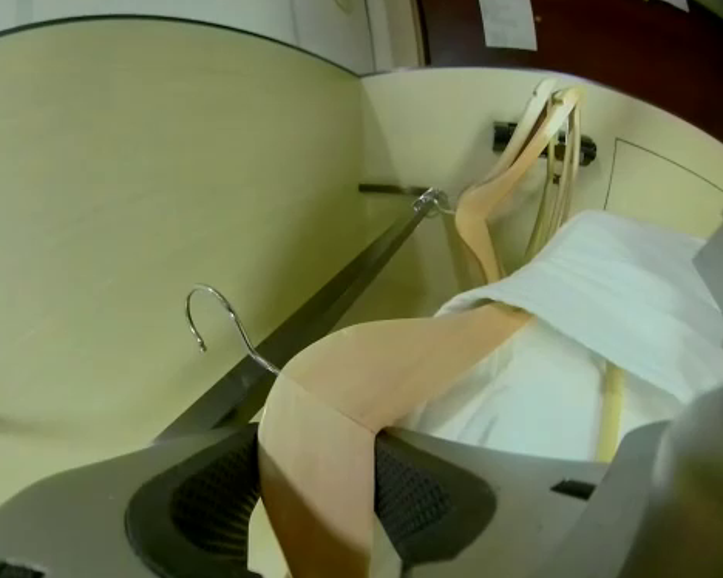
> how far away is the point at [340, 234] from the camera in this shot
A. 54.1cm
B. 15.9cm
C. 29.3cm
A
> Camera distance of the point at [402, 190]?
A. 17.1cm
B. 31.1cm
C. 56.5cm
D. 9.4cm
C
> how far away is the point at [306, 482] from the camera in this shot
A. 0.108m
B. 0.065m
B
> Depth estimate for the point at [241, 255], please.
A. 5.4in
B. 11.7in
B
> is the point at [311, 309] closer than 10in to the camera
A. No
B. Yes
B
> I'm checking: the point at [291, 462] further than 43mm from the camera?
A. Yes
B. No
A
